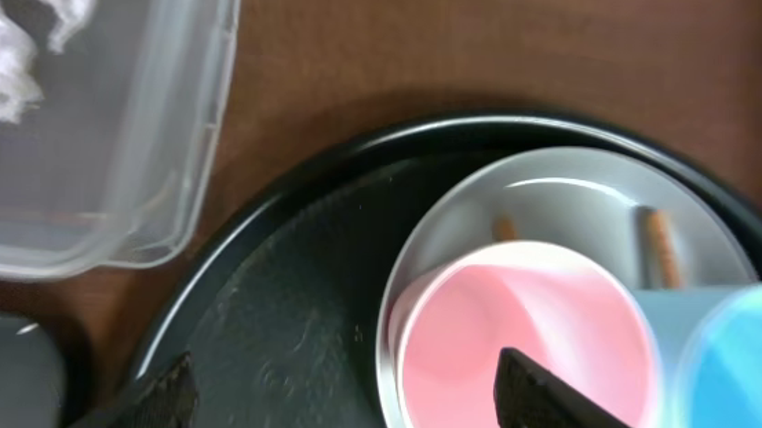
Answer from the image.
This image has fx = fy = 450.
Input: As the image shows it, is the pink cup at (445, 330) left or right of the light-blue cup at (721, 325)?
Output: left
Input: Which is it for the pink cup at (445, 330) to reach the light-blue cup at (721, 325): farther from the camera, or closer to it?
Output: closer
